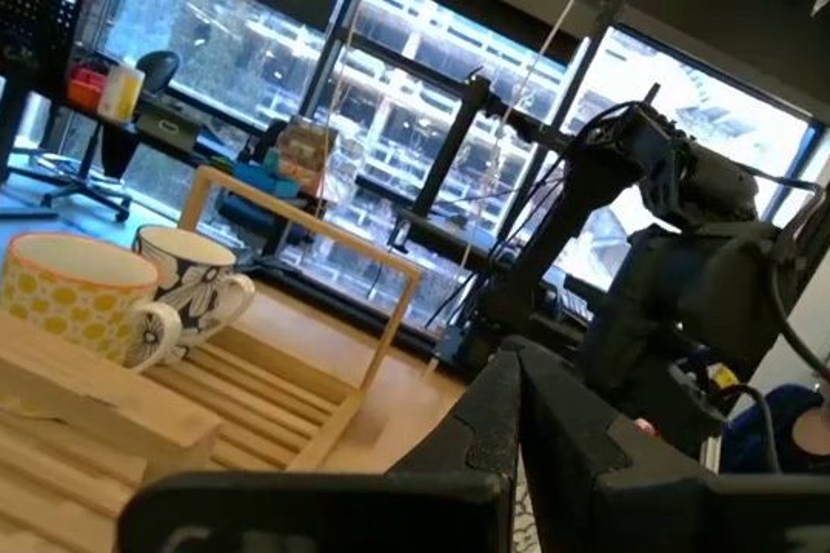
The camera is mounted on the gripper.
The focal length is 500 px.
(1) Does moving the handle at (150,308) to the image centre require decreasing its x-coordinate?
Solution: no
(2) Suppose the flowered mug at (79,285) and the blue-patterned mug at (208,293) were aligned directly in front of the lens, one behind the other. Which would hide the other, the flowered mug at (79,285) or the blue-patterned mug at (208,293)?
Solution: the flowered mug
(3) Turn this photo upside down. Is the gripper then to the left or right of the handle?
Solution: left
